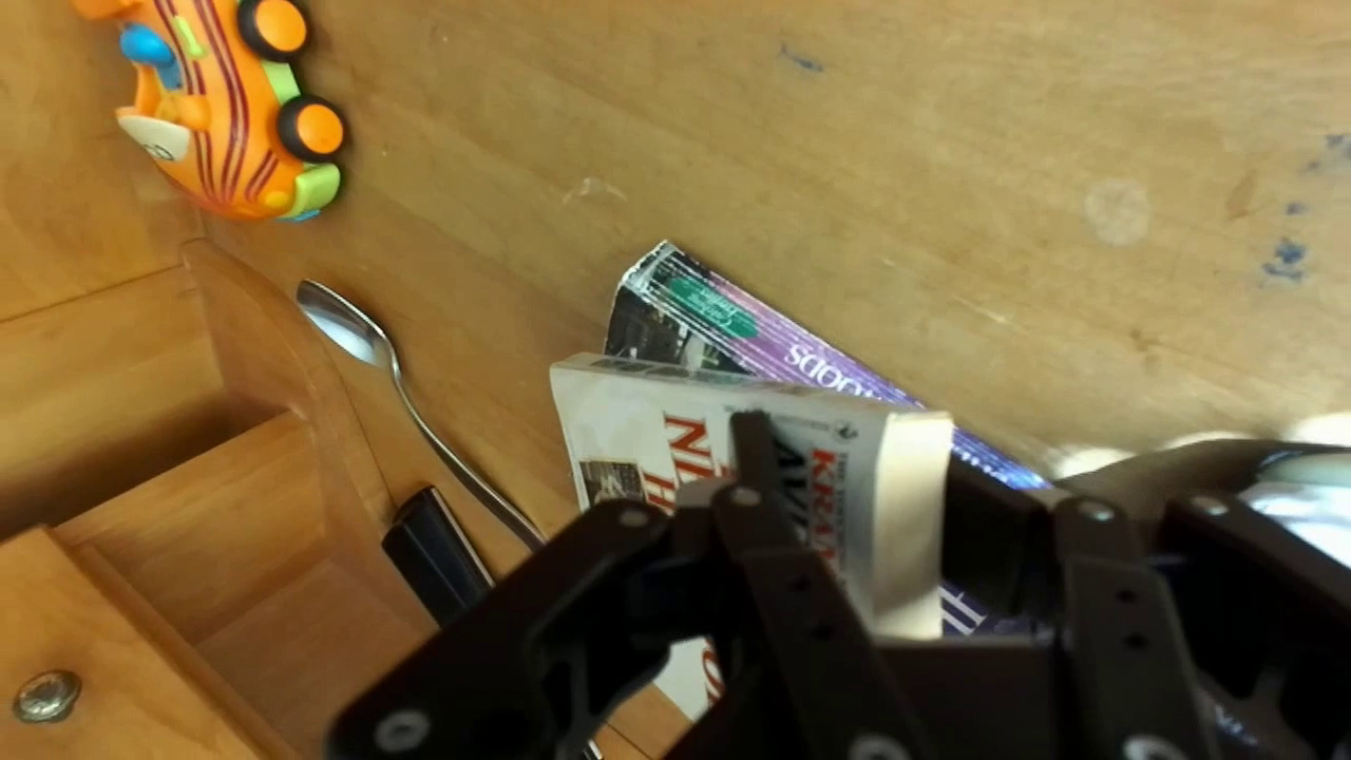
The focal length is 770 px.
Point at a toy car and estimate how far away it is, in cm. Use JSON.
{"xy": [227, 107], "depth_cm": 32.9}
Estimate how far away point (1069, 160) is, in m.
0.193
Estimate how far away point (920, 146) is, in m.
0.213
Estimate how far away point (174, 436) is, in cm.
54.1
